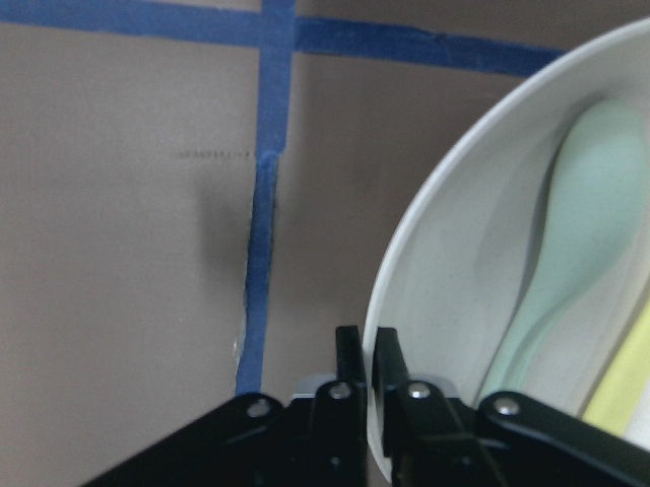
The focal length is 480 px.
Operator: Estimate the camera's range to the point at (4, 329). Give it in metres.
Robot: Around 0.172 metres.
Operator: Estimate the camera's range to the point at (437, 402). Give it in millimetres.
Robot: 107 millimetres, roughly.
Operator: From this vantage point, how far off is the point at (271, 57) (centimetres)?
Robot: The point at (271, 57) sits about 14.8 centimetres away.
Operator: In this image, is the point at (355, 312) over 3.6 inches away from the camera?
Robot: yes
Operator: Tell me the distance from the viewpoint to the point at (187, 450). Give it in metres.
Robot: Estimated at 0.092 metres.
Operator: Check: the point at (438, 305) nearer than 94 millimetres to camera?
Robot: no
